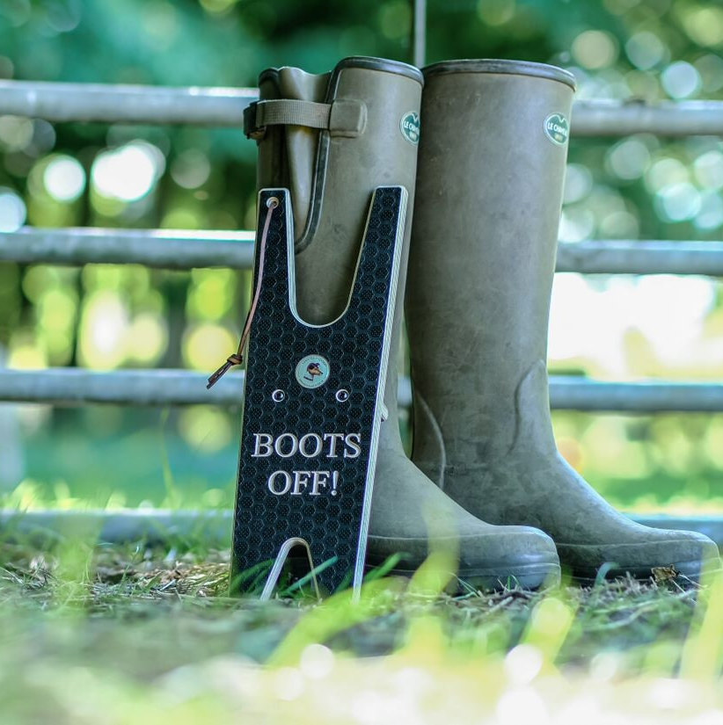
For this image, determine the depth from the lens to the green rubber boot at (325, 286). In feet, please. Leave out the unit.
4.2
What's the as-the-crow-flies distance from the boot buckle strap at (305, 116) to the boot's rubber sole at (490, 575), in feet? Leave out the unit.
1.3
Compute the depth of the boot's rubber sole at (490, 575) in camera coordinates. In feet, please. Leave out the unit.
4.0
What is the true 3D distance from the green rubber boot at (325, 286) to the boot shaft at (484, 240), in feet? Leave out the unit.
0.6
